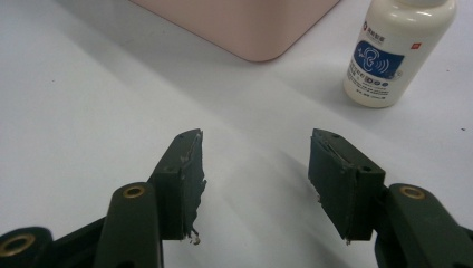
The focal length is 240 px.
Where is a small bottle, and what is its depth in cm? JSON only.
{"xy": [398, 50], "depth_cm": 9.9}
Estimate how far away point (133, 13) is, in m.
0.214
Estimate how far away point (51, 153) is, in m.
0.145
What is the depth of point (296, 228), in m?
0.105
